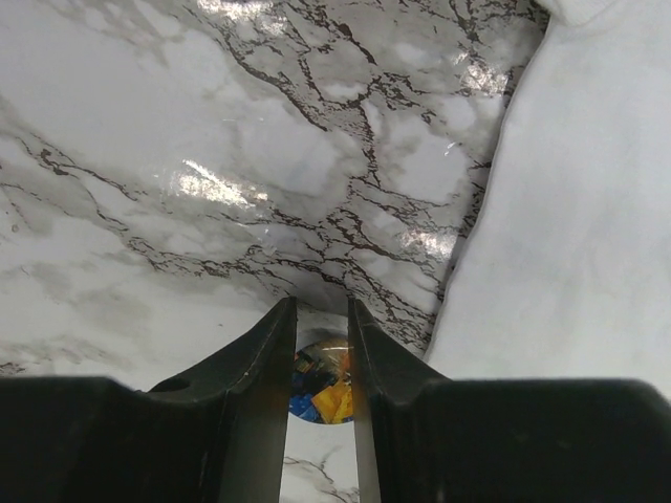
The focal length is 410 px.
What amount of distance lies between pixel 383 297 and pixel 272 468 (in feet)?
0.231

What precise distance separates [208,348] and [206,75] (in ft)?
0.328

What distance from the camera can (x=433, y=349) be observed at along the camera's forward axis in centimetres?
15.9

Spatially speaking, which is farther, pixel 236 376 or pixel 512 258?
pixel 512 258

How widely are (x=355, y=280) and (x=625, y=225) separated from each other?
0.302 feet

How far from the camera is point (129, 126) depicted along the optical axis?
0.123 meters

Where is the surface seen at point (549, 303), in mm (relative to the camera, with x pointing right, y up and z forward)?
(77, -17, 149)

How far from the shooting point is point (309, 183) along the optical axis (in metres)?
0.131

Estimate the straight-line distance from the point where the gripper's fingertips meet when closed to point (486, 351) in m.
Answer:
0.067

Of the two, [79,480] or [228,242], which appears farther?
[228,242]

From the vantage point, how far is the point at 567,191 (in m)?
0.130

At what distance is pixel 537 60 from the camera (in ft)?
0.367

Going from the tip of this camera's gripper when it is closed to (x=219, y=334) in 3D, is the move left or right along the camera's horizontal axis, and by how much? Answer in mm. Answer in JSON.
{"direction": "left", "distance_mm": 40}

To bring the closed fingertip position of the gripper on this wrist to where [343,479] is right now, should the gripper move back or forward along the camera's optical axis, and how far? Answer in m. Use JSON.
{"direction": "forward", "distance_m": 0.048}

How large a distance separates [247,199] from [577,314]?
0.126 meters

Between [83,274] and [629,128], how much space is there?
0.186 m

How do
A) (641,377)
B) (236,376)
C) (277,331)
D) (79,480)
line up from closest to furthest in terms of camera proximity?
1. (79,480)
2. (236,376)
3. (277,331)
4. (641,377)

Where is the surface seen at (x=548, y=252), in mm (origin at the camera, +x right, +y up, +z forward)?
(72, 2, 140)

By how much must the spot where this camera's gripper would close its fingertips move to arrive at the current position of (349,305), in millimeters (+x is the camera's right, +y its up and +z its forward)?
(10, 2, -10)

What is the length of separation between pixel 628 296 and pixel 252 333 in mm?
134

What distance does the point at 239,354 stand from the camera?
3.64 inches

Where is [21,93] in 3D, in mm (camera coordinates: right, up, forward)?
(-93, 48, 119)

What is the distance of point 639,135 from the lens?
4.80 inches

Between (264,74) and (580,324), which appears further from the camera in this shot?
(580,324)

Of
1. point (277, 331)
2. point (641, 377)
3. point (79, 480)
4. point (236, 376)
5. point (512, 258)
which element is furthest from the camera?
point (641, 377)

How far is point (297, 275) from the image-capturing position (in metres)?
0.147

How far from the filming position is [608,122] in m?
0.120
